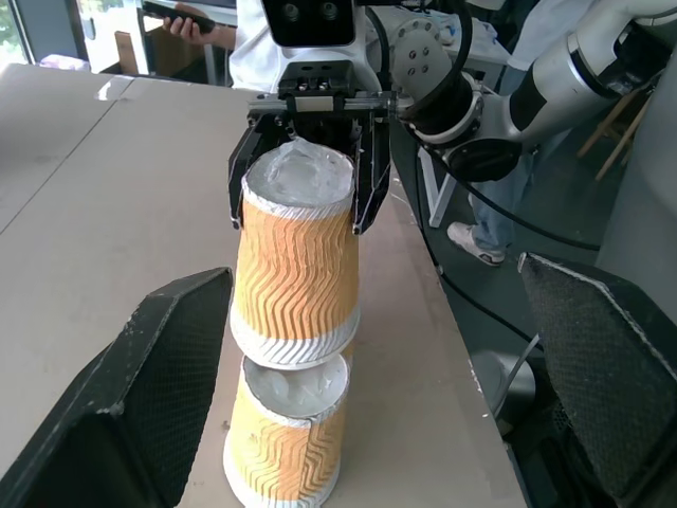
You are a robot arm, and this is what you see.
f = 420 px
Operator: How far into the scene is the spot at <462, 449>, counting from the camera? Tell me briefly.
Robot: The depth of the spot at <462, 449> is 268 millimeters.
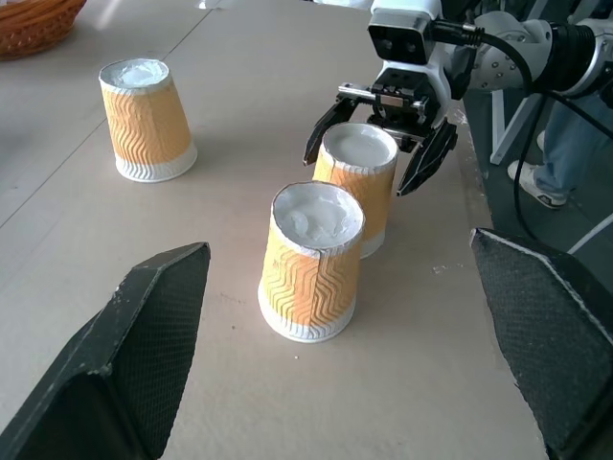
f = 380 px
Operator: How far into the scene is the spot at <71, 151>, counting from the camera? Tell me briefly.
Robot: The depth of the spot at <71, 151> is 357 millimeters.
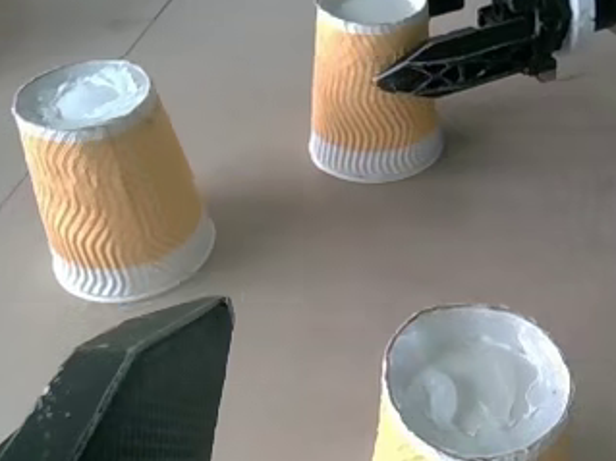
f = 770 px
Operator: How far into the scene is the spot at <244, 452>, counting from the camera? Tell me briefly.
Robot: The depth of the spot at <244, 452> is 289 millimeters.
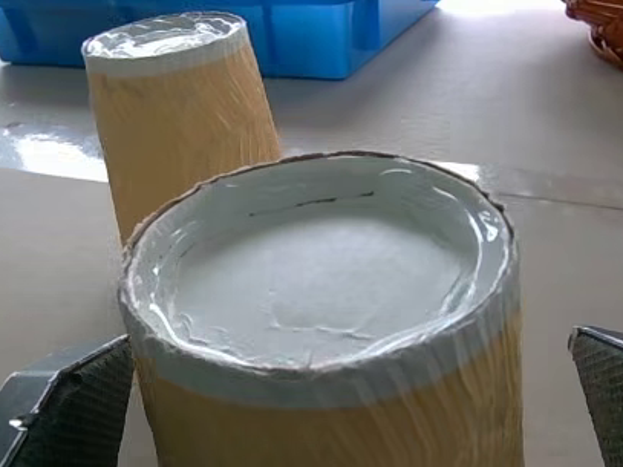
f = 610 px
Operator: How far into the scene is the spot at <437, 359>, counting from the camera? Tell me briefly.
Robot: The depth of the spot at <437, 359> is 69 millimeters.
